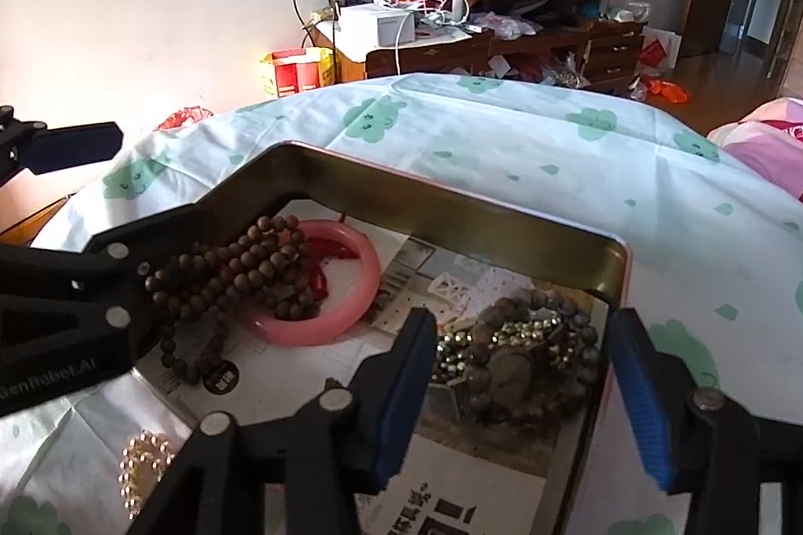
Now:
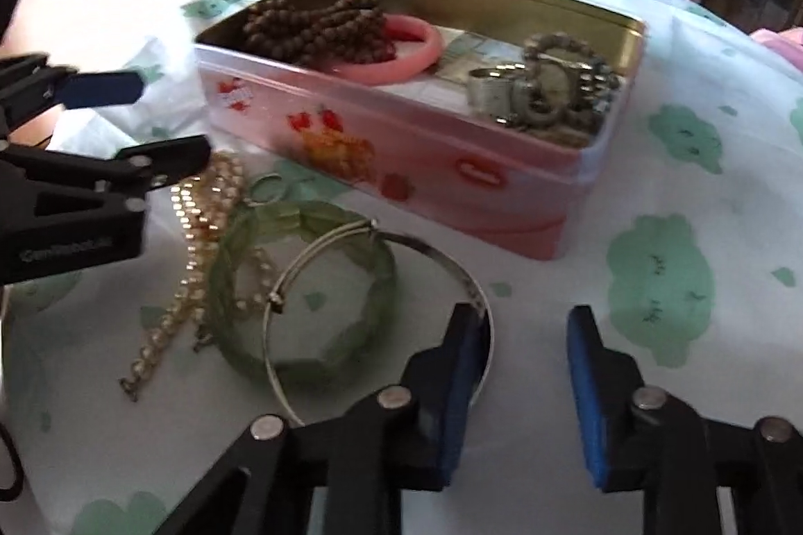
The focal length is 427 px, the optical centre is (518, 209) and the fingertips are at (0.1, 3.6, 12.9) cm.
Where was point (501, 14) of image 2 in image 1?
[455, 212]
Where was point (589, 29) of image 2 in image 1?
[560, 242]
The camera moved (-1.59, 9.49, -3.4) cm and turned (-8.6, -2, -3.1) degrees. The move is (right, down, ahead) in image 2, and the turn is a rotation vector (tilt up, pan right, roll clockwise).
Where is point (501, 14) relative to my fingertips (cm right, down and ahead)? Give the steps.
Same point in image 1: (455, 212)
Lens distortion: too large to triangulate
Estimated depth ≈ 24.5 cm
Right of the camera ≈ -1.1 cm
Down from the camera ≈ -12.1 cm
From the fingertips = (right, down, depth) − fingertips = (-1.1, -12.1, 24.5) − (0.1, 3.6, 12.9) = (-1.2, -15.7, 11.6) cm
If I closed now, would that point be between the fingertips? no
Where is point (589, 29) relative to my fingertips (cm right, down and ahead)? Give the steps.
Same point in image 1: (560, 242)
Lens distortion: too large to triangulate
Estimated depth ≈ 23.1 cm
Right of the camera ≈ 4.1 cm
Down from the camera ≈ -10.5 cm
From the fingertips = (right, down, depth) − fingertips = (4.1, -10.5, 23.1) − (0.1, 3.6, 12.9) = (4.0, -14.1, 10.2) cm
If I closed now, would that point be between the fingertips? no
